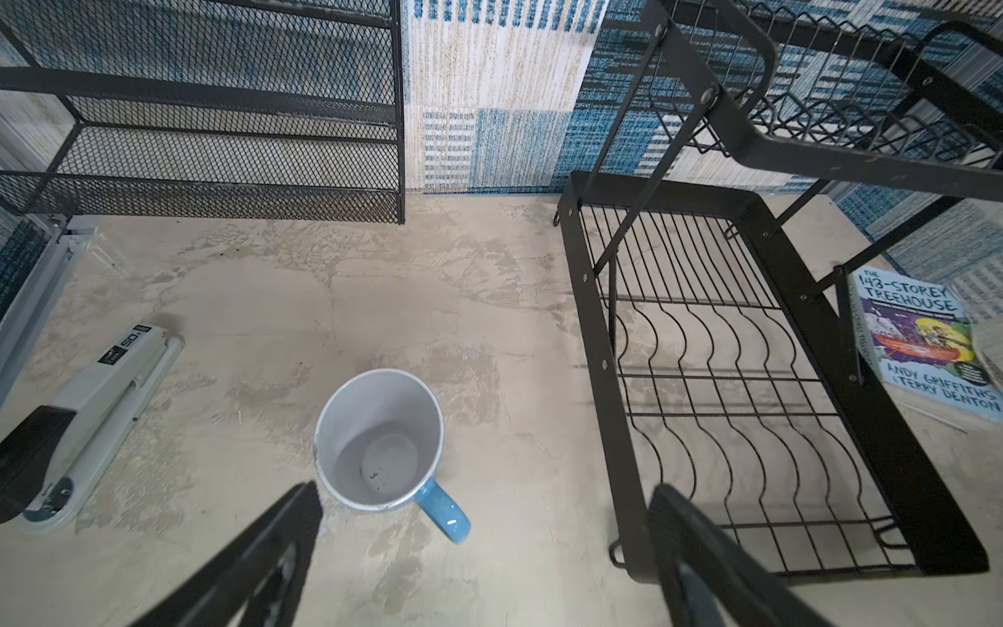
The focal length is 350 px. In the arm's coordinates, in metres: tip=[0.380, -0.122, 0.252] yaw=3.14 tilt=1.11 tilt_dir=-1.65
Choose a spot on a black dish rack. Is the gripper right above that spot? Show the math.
Black dish rack: pixel (589, 326)
Spot straight below the gripper: (441, 553)
Gap right in the picture ≈ 0.144 m
Gap up in the picture ≈ 0.189 m
Picture right, in the arm's axes = (cos(yaw), sin(yaw)) = (cos(3.14), sin(3.14)) = (-1.000, 0.002)
Picture up, in the arm's axes = (-sin(yaw), cos(yaw)) = (-0.002, -1.000)
Move = gap right * picture right + gap up * picture up = 0.144 * (-1.000, 0.002) + 0.189 * (-0.002, -1.000) = (-0.144, -0.189) m
New position = tip + move = (0.380, -0.122) + (-0.144, -0.189) = (0.236, -0.311) m
Length of the move = sqrt((-0.144)^2 + (-0.189)^2) = 0.238 m
Lined up (within 0.02 m)? 0.238 >= 0.02, so no
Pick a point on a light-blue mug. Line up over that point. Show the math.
Light-blue mug: pixel (380, 440)
Spot straight below the gripper: (441, 553)
Gap right in the picture ≈ -0.060 m
Gap up in the picture ≈ 0.078 m
Picture right, in the arm's axes = (cos(yaw), sin(yaw)) = (cos(3.14), sin(3.14)) = (-1.000, 0.002)
Picture up, in the arm's axes = (-sin(yaw), cos(yaw)) = (-0.002, -1.000)
Move = gap right * picture right + gap up * picture up = -0.060 * (-1.000, 0.002) + 0.078 * (-0.002, -1.000) = (0.060, -0.078) m
New position = tip + move = (0.380, -0.122) + (0.060, -0.078) = (0.440, -0.200) m
Length of the move = sqrt(0.060^2 + (-0.078)^2) = 0.098 m
Lined up before the move (within 0.02 m)? 0.098 >= 0.02, so no
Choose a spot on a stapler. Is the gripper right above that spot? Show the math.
Stapler: pixel (92, 411)
Spot straight below the gripper: (441, 553)
Gap right in the picture ≈ -0.270 m
Gap up in the picture ≈ 0.081 m
Picture right, in the arm's axes = (cos(yaw), sin(yaw)) = (cos(3.14), sin(3.14)) = (-1.000, 0.002)
Picture up, in the arm's axes = (-sin(yaw), cos(yaw)) = (-0.002, -1.000)
Move = gap right * picture right + gap up * picture up = -0.270 * (-1.000, 0.002) + 0.081 * (-0.002, -1.000) = (0.270, -0.082) m
New position = tip + move = (0.380, -0.122) + (0.270, -0.082) = (0.650, -0.204) m
Length of the move = sqrt(0.270^2 + (-0.082)^2) = 0.282 m
Lined up (within 0.02 m)? 0.282 >= 0.02, so no
